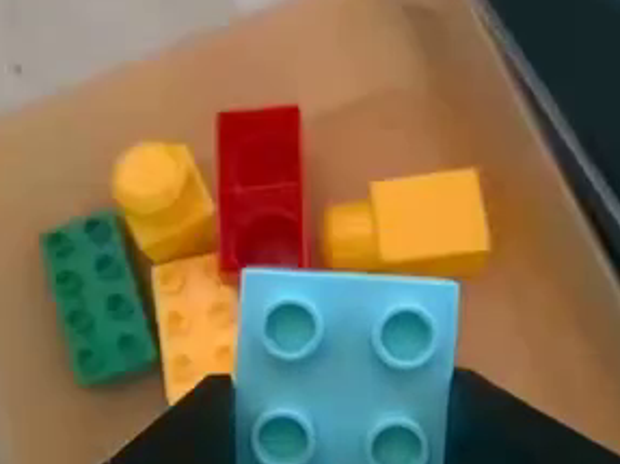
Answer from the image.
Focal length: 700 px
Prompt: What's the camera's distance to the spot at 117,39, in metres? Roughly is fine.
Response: The camera is 0.32 metres from the spot at 117,39.

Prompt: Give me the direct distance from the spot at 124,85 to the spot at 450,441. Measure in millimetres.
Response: Just about 182 millimetres.

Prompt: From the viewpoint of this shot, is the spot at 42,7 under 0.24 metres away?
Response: nope

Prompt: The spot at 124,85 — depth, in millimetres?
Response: Approximately 237 millimetres.

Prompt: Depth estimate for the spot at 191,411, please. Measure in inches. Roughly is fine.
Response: Estimated at 3 inches.

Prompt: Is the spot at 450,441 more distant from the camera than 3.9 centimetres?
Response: yep

